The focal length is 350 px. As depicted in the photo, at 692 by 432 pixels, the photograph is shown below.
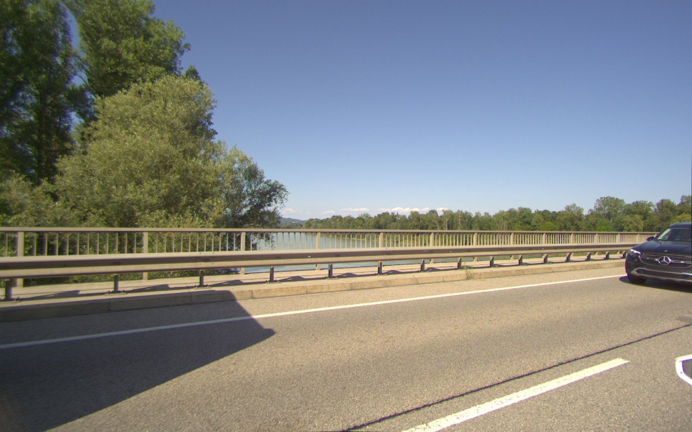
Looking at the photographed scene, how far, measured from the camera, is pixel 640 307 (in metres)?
6.30

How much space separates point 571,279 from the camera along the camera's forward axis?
901 centimetres

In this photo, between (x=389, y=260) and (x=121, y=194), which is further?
(x=389, y=260)

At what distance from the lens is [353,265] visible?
9.11m

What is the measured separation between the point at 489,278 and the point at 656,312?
3267 millimetres

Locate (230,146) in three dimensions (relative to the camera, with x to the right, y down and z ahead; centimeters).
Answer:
(-532, -310, 1589)

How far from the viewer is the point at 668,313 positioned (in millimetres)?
6009

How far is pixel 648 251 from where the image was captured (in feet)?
29.0

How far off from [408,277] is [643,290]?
5.14 metres

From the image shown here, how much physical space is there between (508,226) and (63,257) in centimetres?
1233

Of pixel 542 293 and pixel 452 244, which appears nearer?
pixel 542 293

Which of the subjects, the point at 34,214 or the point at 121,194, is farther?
the point at 121,194

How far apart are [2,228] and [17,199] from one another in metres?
0.39

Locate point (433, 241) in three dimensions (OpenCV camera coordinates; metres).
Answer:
(2.61, 0.67, 10.95)

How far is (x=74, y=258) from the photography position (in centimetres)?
539

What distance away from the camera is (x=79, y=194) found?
8.54 metres

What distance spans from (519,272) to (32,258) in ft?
33.8

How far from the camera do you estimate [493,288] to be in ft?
24.9

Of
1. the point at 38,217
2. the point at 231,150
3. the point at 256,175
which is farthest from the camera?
the point at 231,150

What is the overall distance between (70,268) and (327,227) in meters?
5.21

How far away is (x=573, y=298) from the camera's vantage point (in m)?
6.90

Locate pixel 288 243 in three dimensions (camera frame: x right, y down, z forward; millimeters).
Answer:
(-1466, 580, 8616)

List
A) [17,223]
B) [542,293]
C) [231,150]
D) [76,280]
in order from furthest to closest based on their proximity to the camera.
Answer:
[231,150]
[542,293]
[76,280]
[17,223]
